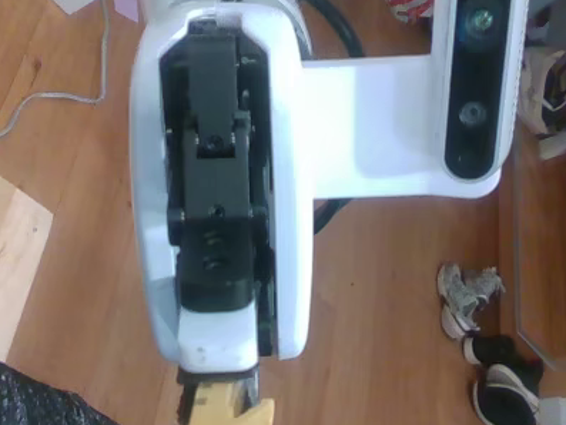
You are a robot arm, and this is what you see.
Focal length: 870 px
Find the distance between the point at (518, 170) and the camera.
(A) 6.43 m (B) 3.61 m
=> (B) 3.61 m
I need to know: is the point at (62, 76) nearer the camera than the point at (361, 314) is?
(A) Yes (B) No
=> (A) Yes
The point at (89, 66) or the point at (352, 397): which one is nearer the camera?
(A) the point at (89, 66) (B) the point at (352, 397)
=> (A) the point at (89, 66)
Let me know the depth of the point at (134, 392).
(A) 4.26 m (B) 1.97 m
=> (B) 1.97 m
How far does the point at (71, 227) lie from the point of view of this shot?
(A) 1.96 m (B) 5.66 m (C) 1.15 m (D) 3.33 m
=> (A) 1.96 m
